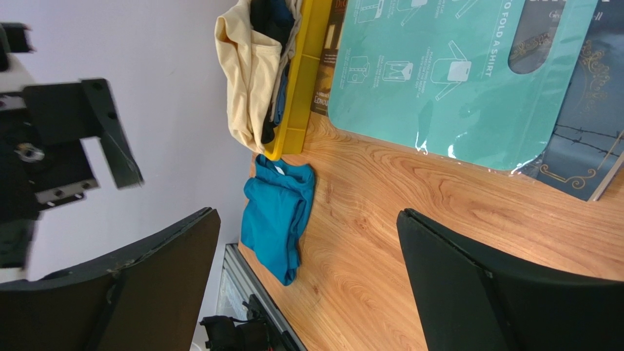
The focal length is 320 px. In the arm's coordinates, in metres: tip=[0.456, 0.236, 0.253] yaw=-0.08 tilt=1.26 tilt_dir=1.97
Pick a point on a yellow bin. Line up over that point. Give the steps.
Yellow bin: at (286, 144)
Spot straight below the gripper: (522, 210)
Gap right in the image ≈ -0.352 m
Gap up in the image ≈ 0.121 m
Image right, in the arm's axes = (cos(yaw), sin(yaw)) = (cos(-0.08), sin(-0.08)) = (0.997, -0.080)
Image up, in the arm's axes = (-sin(yaw), cos(yaw)) = (0.080, 0.997)
Move = gap right × image right + gap up × image up = -0.352 × (0.997, -0.080) + 0.121 × (0.080, 0.997) = (-0.341, 0.149) m
Goal = tip + move = (0.456, 0.236) + (-0.341, 0.149) = (0.115, 0.385) m
Length of the move = √((-0.341)² + 0.149²) = 0.372 m
Lined up before moving (within 0.02 m)? 0.372 ≥ 0.02, so no
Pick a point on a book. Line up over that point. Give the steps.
Book: at (334, 16)
Spot straight below the gripper: (522, 210)
Gap right in the image ≈ -0.234 m
Gap up in the image ≈ 0.310 m
Image right, in the arm's axes = (cos(yaw), sin(yaw)) = (cos(-0.08), sin(-0.08)) = (0.997, -0.080)
Image up, in the arm's axes = (-sin(yaw), cos(yaw)) = (0.080, 0.997)
Move = gap right × image right + gap up × image up = -0.234 × (0.997, -0.080) + 0.310 × (0.080, 0.997) = (-0.208, 0.328) m
Goal = tip + move = (0.456, 0.236) + (-0.208, 0.328) = (0.248, 0.564) m
Length of the move = √((-0.208)² + 0.328²) = 0.388 m
Lined up before moving (within 0.02 m)? 0.388 ≥ 0.02, so no
